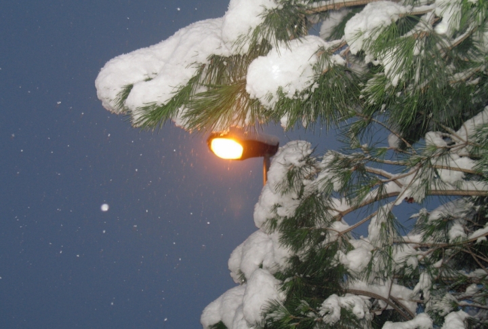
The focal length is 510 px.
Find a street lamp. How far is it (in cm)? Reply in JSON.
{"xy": [244, 146], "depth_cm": 436.3}
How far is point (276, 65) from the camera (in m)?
2.44
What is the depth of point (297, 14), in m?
2.56
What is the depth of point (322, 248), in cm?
359.3
